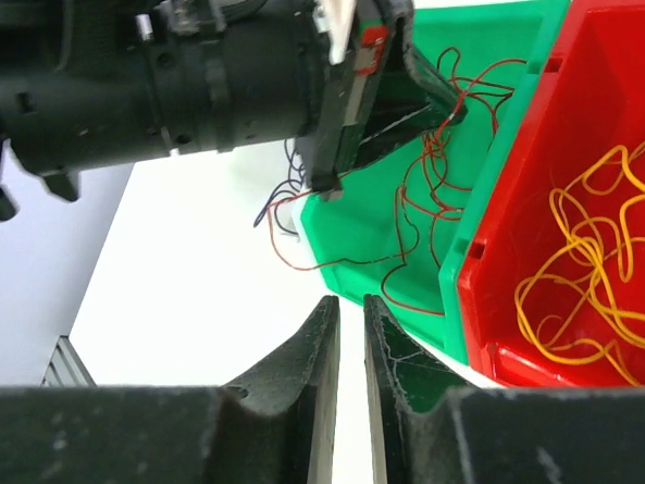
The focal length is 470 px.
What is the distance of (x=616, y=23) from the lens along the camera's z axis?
0.193m

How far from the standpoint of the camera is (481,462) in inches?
1.20

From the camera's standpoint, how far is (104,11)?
0.474 ft

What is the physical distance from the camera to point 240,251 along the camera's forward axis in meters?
0.476

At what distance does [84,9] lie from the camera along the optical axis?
14.1 cm

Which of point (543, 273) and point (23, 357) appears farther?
point (23, 357)

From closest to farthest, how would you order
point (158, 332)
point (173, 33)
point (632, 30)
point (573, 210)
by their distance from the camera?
point (173, 33), point (632, 30), point (573, 210), point (158, 332)

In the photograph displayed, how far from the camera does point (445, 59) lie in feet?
0.948

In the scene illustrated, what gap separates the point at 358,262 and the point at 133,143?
7.11 inches

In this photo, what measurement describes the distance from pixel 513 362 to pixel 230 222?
1.157 feet

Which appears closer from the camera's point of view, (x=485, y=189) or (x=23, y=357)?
(x=485, y=189)

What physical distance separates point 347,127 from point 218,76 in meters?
0.056

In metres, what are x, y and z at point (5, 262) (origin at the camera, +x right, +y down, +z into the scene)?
(-0.453, 0.030, 0.701)

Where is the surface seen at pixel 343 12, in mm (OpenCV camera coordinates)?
(7, -74, 152)

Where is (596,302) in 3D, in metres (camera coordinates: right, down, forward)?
(0.136, 0.030, 0.224)

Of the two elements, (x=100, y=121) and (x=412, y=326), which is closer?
(x=100, y=121)

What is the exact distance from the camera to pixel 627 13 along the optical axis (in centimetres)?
18.6

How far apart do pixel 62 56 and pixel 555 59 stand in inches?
7.56

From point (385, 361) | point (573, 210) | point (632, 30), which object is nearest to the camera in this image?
point (385, 361)

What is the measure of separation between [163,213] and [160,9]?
0.484 m

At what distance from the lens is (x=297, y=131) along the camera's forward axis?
192 millimetres

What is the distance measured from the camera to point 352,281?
30.0cm

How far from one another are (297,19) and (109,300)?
0.597 meters
